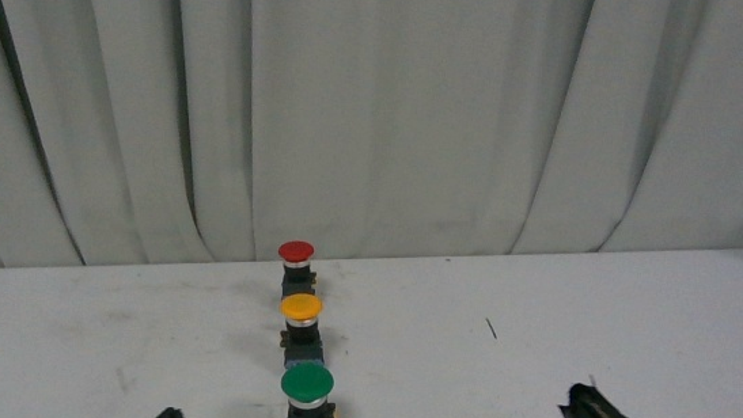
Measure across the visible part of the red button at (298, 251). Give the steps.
Physical size ~ 3.6 cm
Edges: (279, 251), (313, 251)
Size in pixels = 313 - 279 = 34 px
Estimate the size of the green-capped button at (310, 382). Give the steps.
Physical size ~ 3.7 cm
Edges: (281, 382), (333, 382)
Size in pixels = 333 - 281 = 52 px
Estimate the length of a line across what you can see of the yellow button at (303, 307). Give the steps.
Physical size ~ 3.8 cm
Edges: (280, 307), (322, 307)
Size in pixels = 322 - 280 = 42 px
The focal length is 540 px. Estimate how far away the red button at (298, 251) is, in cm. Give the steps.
Distance = focal length * physical size / size in pixels = 540 * 3.6 / 34 = 57.2 cm
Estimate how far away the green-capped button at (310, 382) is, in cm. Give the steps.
Distance = focal length * physical size / size in pixels = 540 * 3.7 / 52 = 38.4 cm
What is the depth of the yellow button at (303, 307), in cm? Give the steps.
Distance = focal length * physical size / size in pixels = 540 * 3.8 / 42 = 48.9 cm
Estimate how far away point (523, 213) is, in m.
0.665
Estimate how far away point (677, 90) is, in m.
0.567
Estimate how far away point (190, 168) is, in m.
0.637
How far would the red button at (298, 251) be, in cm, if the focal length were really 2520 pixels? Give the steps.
Distance = focal length * physical size / size in pixels = 2520 * 3.6 / 34 = 266.8 cm
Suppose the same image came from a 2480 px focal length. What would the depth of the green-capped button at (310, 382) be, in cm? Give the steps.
Distance = focal length * physical size / size in pixels = 2480 * 3.7 / 52 = 176.5 cm
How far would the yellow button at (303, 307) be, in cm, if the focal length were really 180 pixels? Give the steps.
Distance = focal length * physical size / size in pixels = 180 * 3.8 / 42 = 16.3 cm
